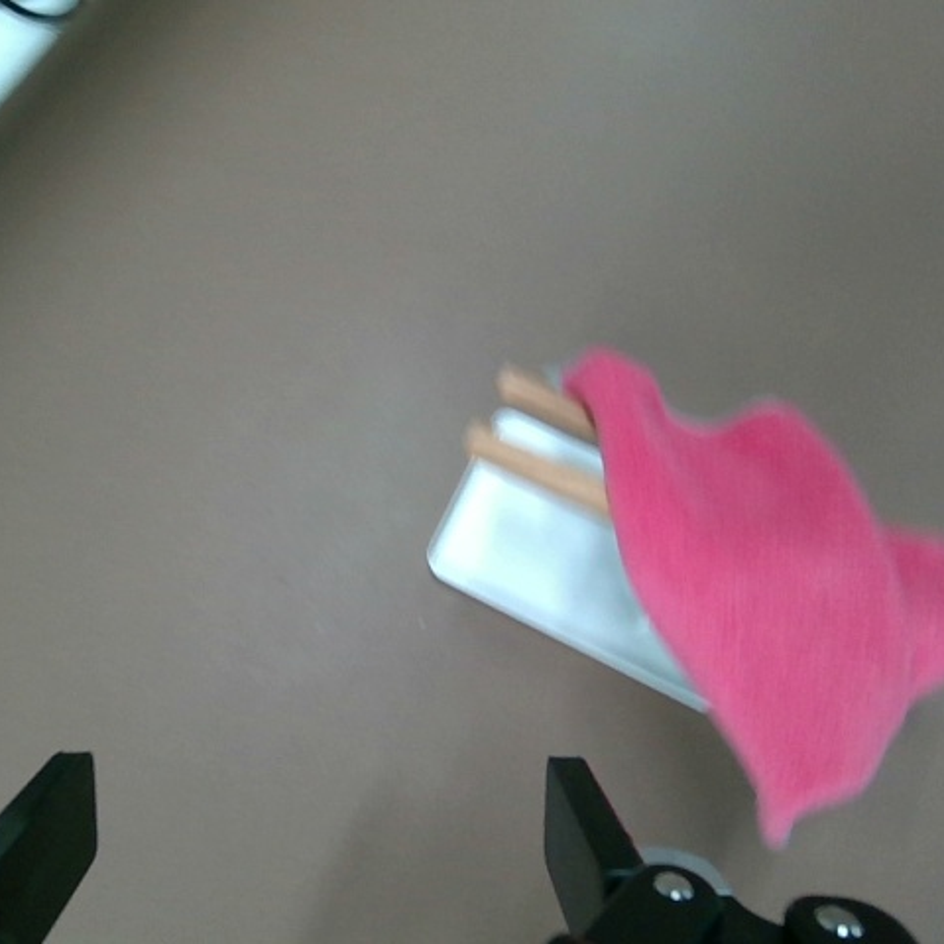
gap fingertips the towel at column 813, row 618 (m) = 0.19
